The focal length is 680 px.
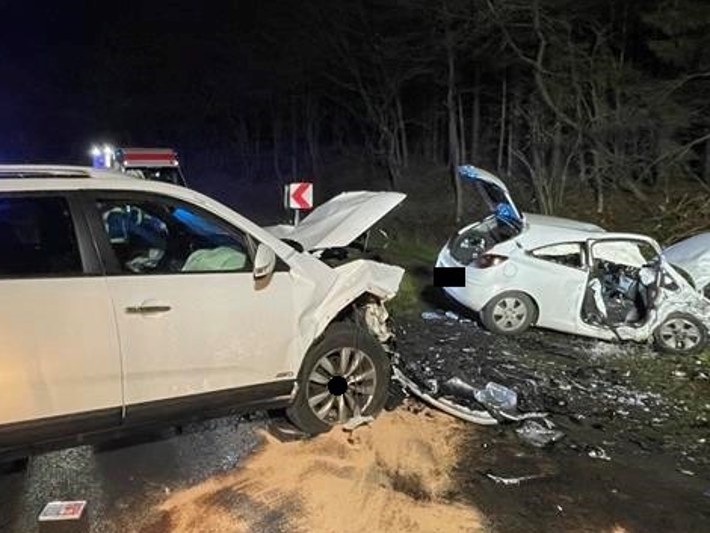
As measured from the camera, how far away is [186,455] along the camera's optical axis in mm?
4526

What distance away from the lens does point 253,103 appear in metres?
34.6

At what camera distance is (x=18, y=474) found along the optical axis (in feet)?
13.4

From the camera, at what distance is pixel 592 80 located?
608 inches

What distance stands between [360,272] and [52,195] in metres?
2.19

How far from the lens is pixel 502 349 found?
300 inches

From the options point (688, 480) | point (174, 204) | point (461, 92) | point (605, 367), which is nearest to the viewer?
point (174, 204)

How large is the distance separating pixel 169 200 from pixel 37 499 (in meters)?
1.97

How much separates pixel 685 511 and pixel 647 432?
1.30 meters

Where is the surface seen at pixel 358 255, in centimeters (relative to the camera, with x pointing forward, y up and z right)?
(570, 8, 0)

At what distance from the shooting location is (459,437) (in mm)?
5106

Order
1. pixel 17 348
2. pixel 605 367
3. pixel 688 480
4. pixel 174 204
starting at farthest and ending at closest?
pixel 605 367
pixel 688 480
pixel 174 204
pixel 17 348

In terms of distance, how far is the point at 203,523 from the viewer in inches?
147

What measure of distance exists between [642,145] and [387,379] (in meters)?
13.1

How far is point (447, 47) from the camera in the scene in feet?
58.2

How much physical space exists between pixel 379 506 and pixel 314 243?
2314 mm

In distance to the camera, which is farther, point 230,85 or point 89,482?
point 230,85

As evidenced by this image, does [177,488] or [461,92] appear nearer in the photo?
[177,488]

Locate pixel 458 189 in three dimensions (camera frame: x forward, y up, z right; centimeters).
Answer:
(1842, 201, 260)

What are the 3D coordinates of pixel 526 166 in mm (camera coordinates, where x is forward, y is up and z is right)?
(18232, 2544, 4278)

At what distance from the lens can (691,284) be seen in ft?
25.6

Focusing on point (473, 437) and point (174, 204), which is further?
point (473, 437)

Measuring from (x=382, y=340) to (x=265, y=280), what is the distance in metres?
1.70
